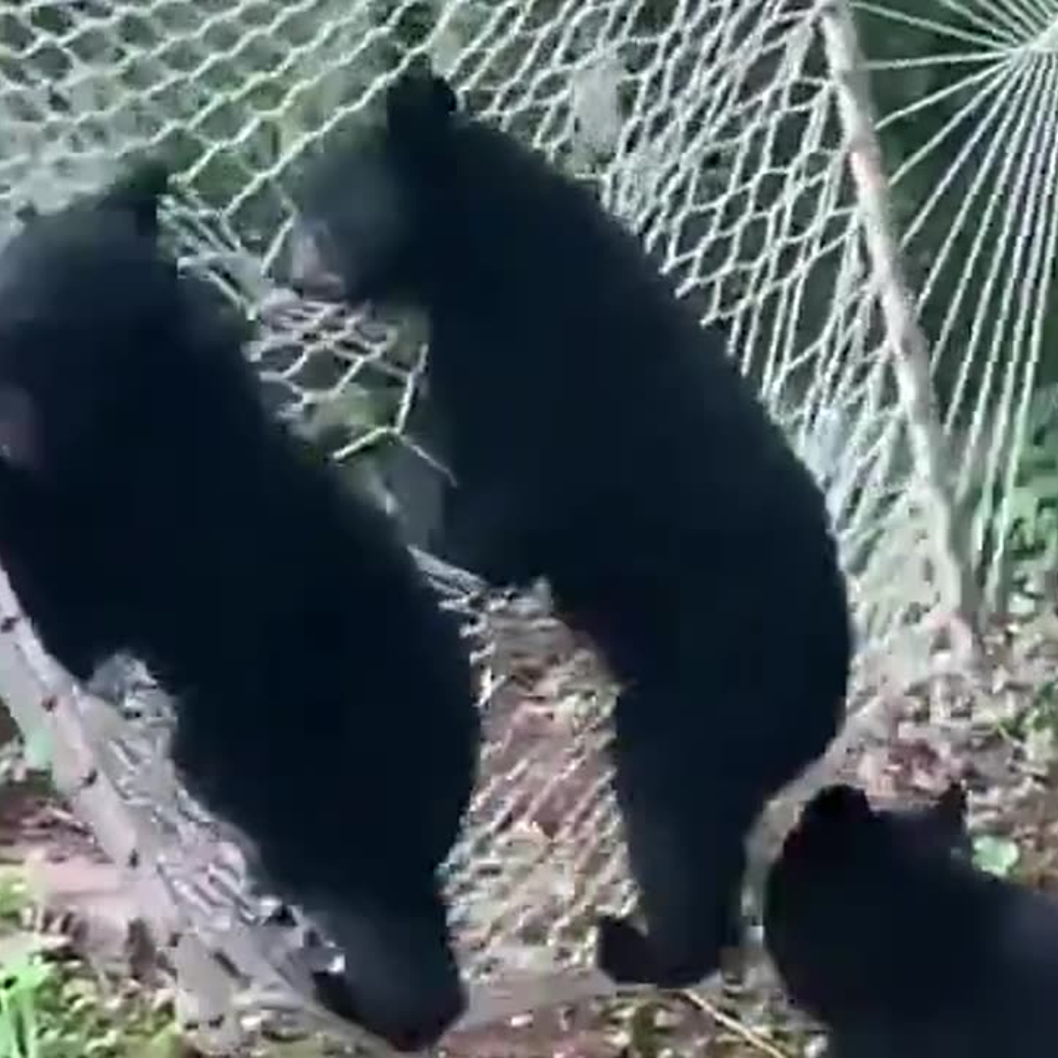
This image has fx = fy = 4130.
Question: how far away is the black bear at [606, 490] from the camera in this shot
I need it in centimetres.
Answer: Estimated at 411.4 centimetres.

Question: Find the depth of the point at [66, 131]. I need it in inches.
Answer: Roughly 183.6 inches from the viewpoint.

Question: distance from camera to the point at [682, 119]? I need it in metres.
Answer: Close to 4.810 metres.

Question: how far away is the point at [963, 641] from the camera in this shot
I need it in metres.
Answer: I'd say 4.584 metres.

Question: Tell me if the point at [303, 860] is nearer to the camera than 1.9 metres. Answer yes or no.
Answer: no

